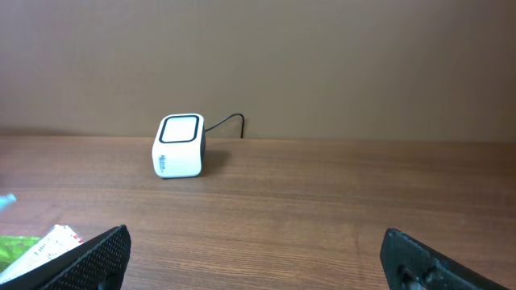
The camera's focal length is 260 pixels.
From the hand camera's perspective, the green packet is offset from the gripper centerline by 19.1 cm down.
Along the gripper's pointing direction, the green packet lies ahead of the fingertips by 18.0 cm.
Seen from the wrist camera, the green packet is offset from the fingertips by 31.7 cm left.
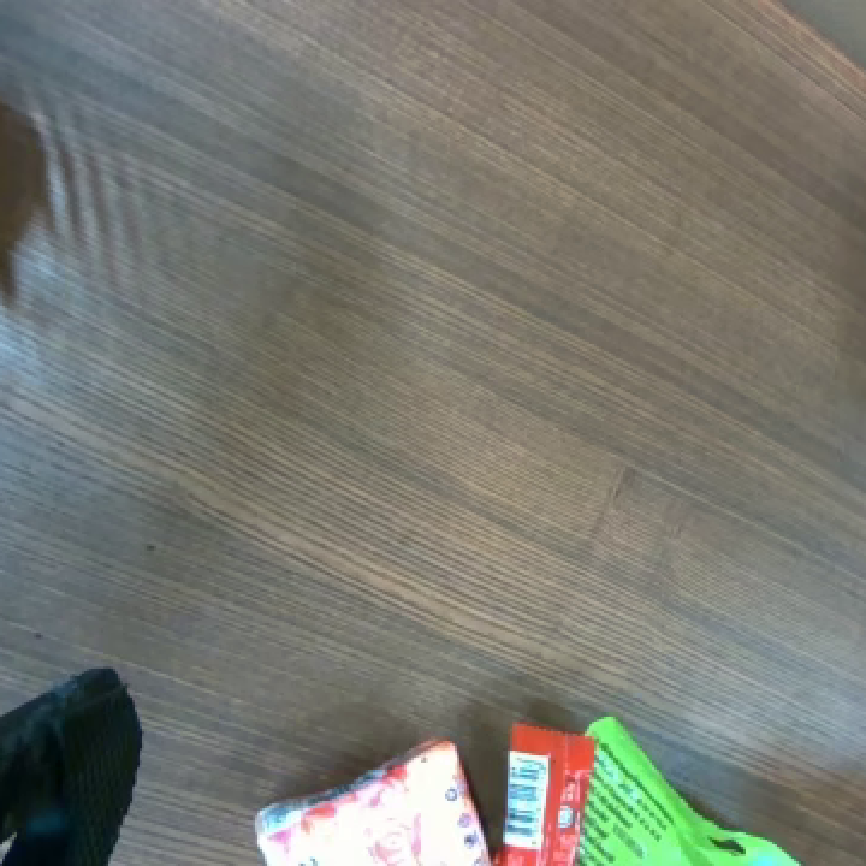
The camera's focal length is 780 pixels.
From the hand camera's perspective, the green packet is offset from the gripper centerline by 20.9 cm down.
Along the gripper's pointing direction, the green packet lies ahead of the fingertips by 14.2 cm.
Seen from the wrist camera, the green packet is offset from the fingertips by 4.5 cm right.
